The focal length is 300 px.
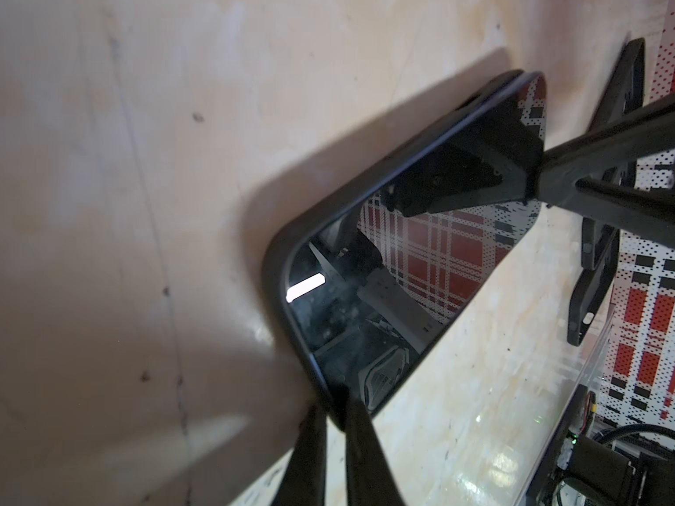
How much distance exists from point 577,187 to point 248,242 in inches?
5.86

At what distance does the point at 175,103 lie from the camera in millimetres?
56

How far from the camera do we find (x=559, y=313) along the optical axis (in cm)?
29.3

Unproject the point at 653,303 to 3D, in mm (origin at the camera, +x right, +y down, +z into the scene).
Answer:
(567, 84, 536)

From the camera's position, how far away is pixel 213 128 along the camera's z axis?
0.199ft

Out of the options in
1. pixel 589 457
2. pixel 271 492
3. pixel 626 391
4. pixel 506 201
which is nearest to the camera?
pixel 271 492

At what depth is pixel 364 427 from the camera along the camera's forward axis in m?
0.081

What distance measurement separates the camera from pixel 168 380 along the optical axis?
6.7 cm

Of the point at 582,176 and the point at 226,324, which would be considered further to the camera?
the point at 582,176

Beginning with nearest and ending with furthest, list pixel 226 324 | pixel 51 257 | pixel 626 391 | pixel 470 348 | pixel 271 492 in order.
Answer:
pixel 51 257 < pixel 226 324 < pixel 271 492 < pixel 470 348 < pixel 626 391

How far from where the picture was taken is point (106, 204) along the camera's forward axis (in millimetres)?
53

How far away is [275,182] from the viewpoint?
0.072 metres

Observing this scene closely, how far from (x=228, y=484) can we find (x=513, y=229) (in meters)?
0.147

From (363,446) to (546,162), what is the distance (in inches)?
5.50

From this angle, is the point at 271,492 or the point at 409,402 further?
the point at 409,402

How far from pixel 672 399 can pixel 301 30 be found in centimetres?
86.6

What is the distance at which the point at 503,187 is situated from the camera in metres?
0.126

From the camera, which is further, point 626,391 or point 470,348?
point 626,391

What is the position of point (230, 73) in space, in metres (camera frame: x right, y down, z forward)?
(-0.022, -0.035, 0.061)

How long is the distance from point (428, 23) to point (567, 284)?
0.299 metres

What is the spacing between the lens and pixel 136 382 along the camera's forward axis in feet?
0.205

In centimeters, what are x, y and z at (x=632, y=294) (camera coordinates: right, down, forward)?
(54.4, 7.2, 55.1)

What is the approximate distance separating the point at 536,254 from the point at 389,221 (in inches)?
6.97
